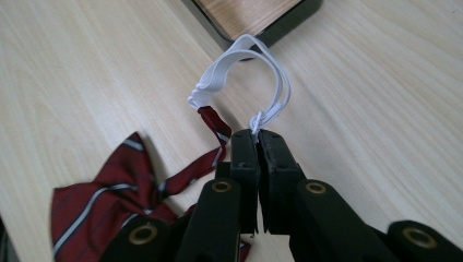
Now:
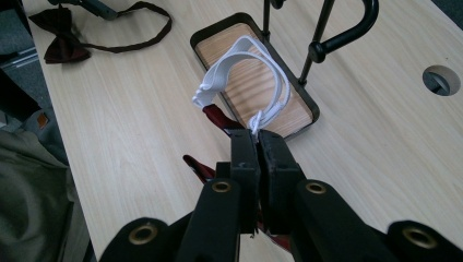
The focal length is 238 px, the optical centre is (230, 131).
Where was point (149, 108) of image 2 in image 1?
[68, 25]
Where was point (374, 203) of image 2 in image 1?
[445, 110]
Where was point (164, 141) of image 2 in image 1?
[96, 69]
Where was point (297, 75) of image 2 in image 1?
out of view
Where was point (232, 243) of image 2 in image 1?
on the gripper
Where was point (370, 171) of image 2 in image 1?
[433, 60]
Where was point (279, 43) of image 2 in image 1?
out of view
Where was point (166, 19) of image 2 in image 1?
out of view
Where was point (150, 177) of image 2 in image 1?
[82, 125]
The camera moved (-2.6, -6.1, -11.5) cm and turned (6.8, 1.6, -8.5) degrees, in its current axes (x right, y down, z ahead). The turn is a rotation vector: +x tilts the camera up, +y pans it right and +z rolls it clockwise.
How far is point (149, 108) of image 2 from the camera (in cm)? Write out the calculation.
Match in image 1: (68, 25)
Lens distortion: small
With the camera's turn undone = (68, 25) rotated by (-6.8, -1.6, 8.5) degrees = (82, 34)
Disparity in y = 34 - 108 = -74 px
Pixels from centre = 34 - 131 = -97 px
Depth = (focal length * move down - pixels from centre * move ahead) / disparity = (238 * (-6.1) - (-97) * (-11.5)) / (-74) = (-1451.8 - 1115.5) / (-74) = -2567.3 / (-74) = 34.7 cm
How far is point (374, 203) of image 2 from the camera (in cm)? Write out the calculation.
Match in image 1: (445, 110)
Lens distortion: small
With the camera's turn undone = (445, 110) rotated by (-6.8, -1.6, 8.5) degrees = (433, 169)
Disparity in x = 433 - 374 = 59 px
Pixels from centre = 433 - 230 = 203 px
Depth = (focal length * move right - pixels from centre * move ahead) / disparity = (238 * (-2.6) - 203 * (-11.5)) / 59 = (-618.8 - (-2334.5)) / 59 = 1715.7 / 59 = 29.1 cm
